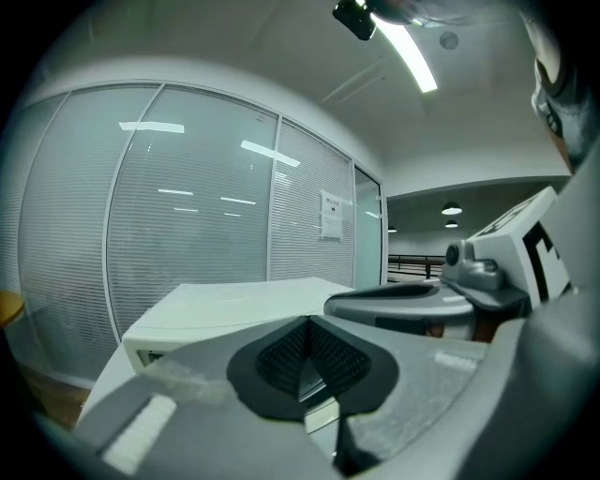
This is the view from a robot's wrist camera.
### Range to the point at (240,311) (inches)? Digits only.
7.5

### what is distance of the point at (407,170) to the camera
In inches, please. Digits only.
72.8

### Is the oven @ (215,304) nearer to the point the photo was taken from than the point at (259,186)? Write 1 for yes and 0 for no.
1

